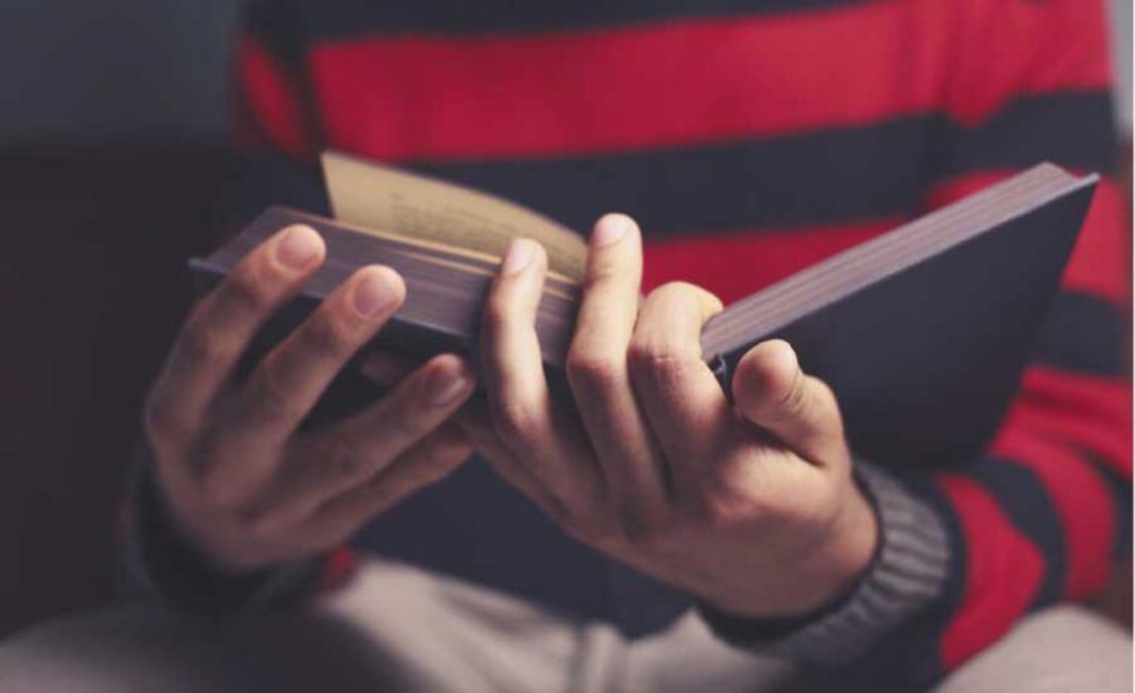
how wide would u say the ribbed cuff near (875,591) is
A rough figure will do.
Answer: 72 mm
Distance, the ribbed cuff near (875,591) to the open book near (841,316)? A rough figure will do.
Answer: 147 mm
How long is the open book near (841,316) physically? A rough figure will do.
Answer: 254 mm
